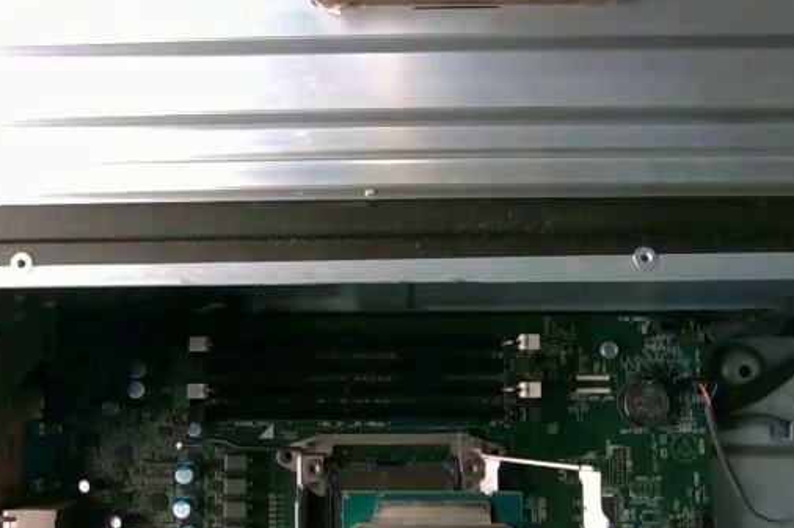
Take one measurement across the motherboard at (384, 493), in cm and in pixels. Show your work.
Real span ≈ 30.5 cm
Edge pixels: (23, 487), (710, 500)
Span in pixels = sqrt((710 - 23)^2 + (500 - 487)^2) = 687 px
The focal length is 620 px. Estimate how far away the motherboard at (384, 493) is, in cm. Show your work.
Distance from the camera = focal length * real span / span in pixels = 620 * 30.5 / 687 = 27.5 cm
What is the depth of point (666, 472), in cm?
27.7
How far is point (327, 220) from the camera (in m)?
0.136
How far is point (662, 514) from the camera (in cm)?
27.5
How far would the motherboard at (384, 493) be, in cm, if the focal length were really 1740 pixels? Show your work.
Distance from the camera = focal length * real span / span in pixels = 1740 * 30.5 / 687 = 77.2 cm
